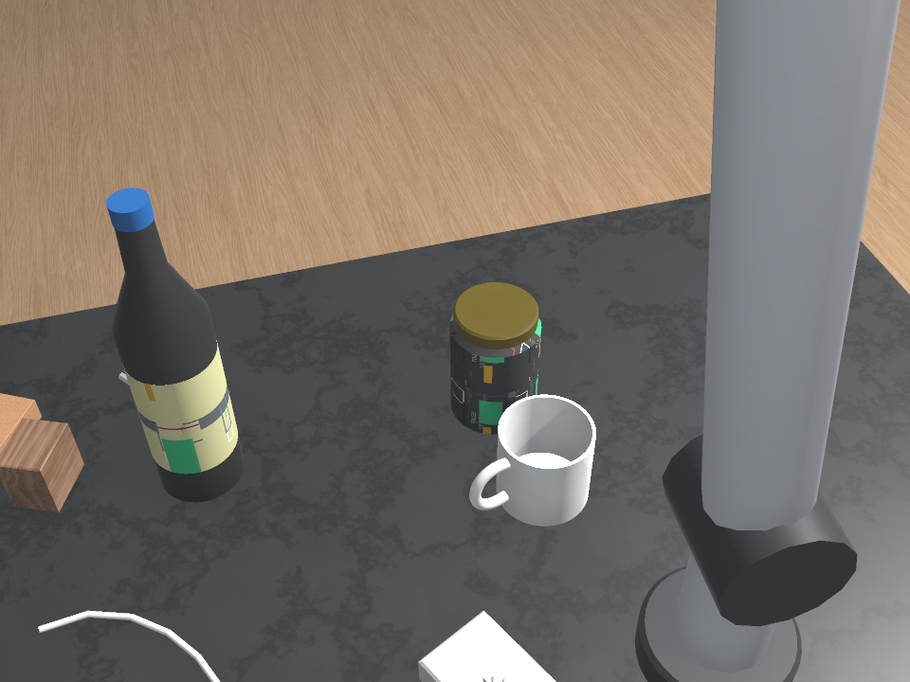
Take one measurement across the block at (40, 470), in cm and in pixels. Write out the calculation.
True size ~ 7.8 cm
Edge pixels: (35, 509), (47, 421)
Size in the image = sqrt((47 - 35)**2 + (509 - 421)**2) = 89 px
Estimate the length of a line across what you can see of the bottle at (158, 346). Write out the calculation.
True size ~ 7.3 cm
Edge pixels: (121, 359), (213, 329)
Size in the image = sqrt((213 - 121)**2 + (359 - 329)**2) = 97 px
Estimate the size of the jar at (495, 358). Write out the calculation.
True size ~ 14.1 cm
Edge pixels: (495, 282), (495, 434)
Size in the image = 434 - 282 = 152 px
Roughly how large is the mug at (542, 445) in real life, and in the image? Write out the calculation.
True size ~ 11.2 cm
Edge pixels: (521, 520), (557, 396)
Size in the image = sqrt((557 - 521)**2 + (520 - 396)**2) = 129 px
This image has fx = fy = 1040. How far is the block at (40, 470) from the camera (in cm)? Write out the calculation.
Depth = focal length * true size / size in the image = 1040 * 7.8 / 89 = 91.1 cm
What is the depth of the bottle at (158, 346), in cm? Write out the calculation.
Depth = focal length * true size / size in the image = 1040 * 7.3 / 97 = 78.3 cm
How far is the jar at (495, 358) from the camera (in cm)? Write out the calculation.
Depth = focal length * true size / size in the image = 1040 * 14.1 / 152 = 96.5 cm
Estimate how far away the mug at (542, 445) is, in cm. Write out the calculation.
Depth = focal length * true size / size in the image = 1040 * 11.2 / 129 = 90.3 cm
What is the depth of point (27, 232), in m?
2.46
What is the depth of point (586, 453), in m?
0.86
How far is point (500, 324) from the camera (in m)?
0.90
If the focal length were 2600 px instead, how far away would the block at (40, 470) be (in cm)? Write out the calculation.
Depth = focal length * true size / size in the image = 2600 * 7.8 / 89 = 227.9 cm
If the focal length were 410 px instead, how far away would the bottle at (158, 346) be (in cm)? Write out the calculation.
Depth = focal length * true size / size in the image = 410 * 7.3 / 97 = 30.9 cm
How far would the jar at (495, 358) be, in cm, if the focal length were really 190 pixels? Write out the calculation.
Depth = focal length * true size / size in the image = 190 * 14.1 / 152 = 17.6 cm
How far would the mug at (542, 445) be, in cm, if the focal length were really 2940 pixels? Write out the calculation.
Depth = focal length * true size / size in the image = 2940 * 11.2 / 129 = 255.3 cm
